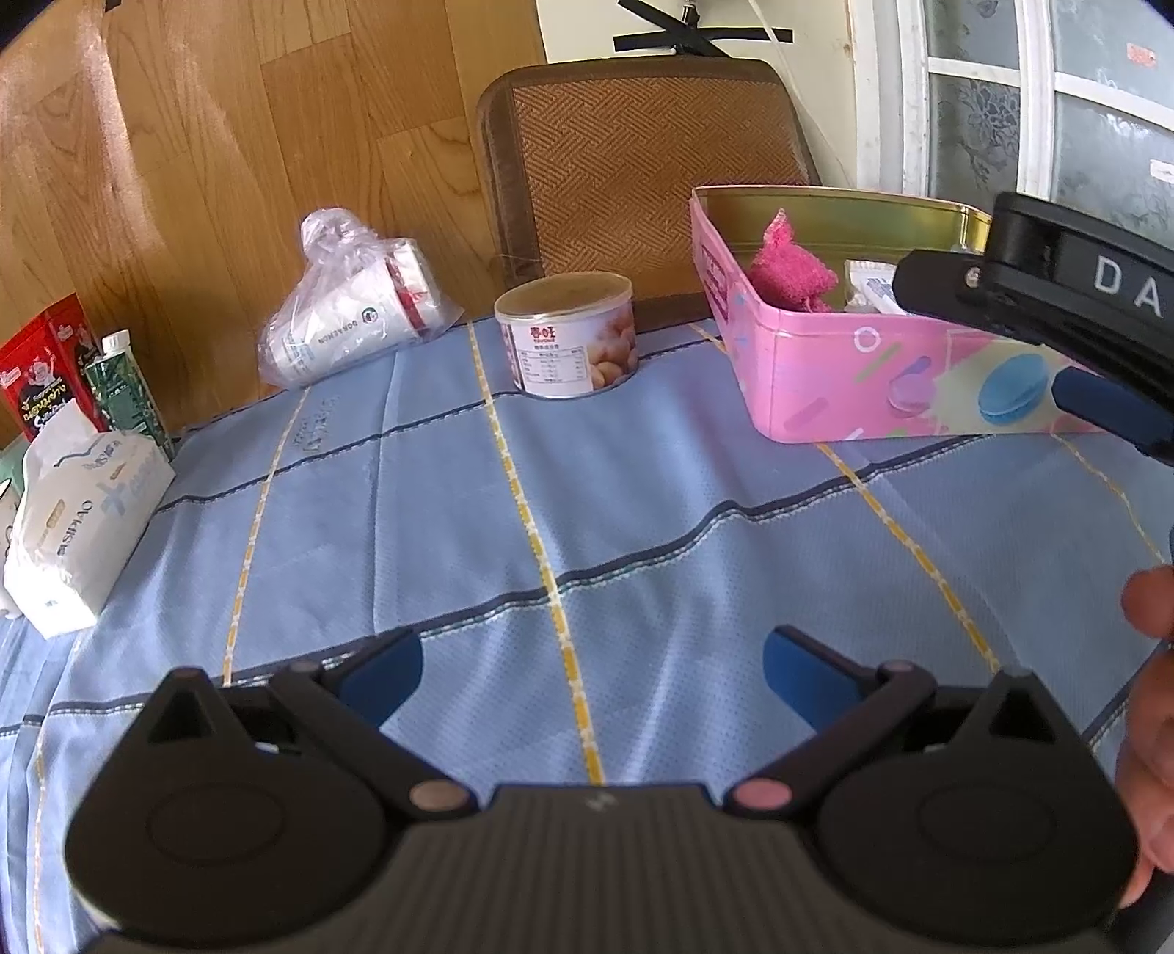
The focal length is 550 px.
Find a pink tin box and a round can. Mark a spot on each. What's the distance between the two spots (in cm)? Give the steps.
Pink tin box: pixel (837, 376), depth ≈ 23.3 cm
Round can: pixel (569, 329), depth ≈ 29.4 cm
Difference across the image ≈ 13.3 cm
Depth difference = 29.4 - 23.3 = 6.1 cm
Straight-line distance = √(difference across the image² + depth difference²) = √(13.3² + 6.1²) = 14.6 cm
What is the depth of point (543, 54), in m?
0.395
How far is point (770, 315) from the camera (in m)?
0.226
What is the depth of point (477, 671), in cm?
18.9
